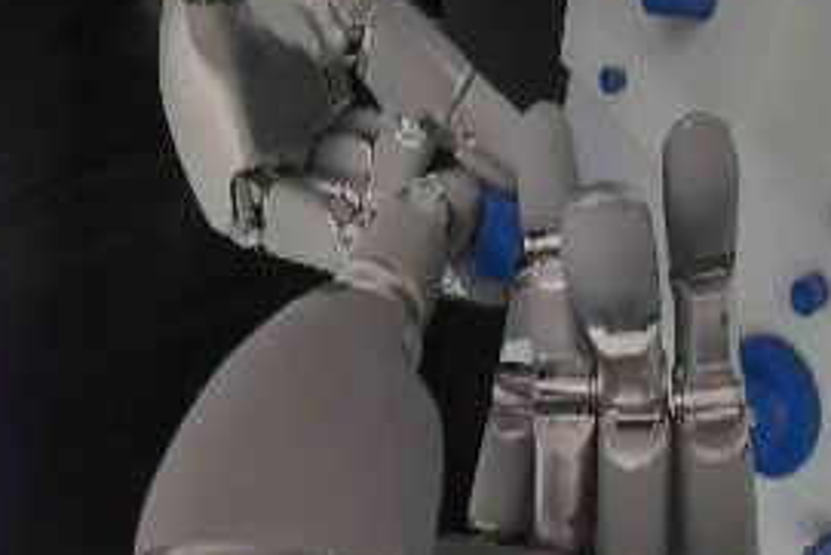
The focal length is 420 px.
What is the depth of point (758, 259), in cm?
17.8
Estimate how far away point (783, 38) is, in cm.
13.5
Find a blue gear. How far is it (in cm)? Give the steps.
Pixel: (771, 403)
Edges: (775, 334), (793, 474)
Apparent size = √((793 - 775)² + (474 - 334)²) = 141 px
True size ≈ 5.8 cm
Depth = focal length · true size / apparent size = 420 · 5.8 / 141 = 17.3 cm
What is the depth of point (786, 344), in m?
0.166
